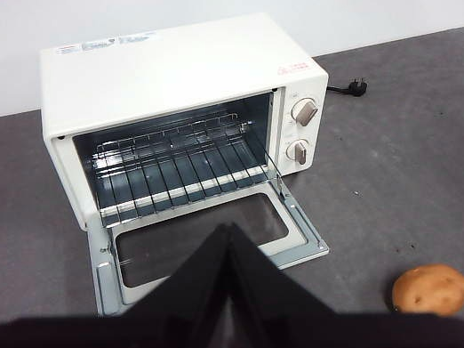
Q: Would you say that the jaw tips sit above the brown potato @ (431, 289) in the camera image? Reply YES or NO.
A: YES.
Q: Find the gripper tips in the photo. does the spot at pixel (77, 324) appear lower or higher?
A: Lower.
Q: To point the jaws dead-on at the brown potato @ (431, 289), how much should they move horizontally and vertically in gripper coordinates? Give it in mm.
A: Right: 233 millimeters / down: 236 millimeters.
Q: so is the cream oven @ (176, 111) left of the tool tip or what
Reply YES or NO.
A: YES.
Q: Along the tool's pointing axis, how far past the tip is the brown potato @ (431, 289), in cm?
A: Approx. 27.7 centimeters.
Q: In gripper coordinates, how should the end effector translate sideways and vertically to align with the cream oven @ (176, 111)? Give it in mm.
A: Left: 62 millimeters / down: 49 millimeters.
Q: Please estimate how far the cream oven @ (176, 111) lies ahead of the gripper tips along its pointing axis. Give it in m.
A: Approx. 0.368 meters.
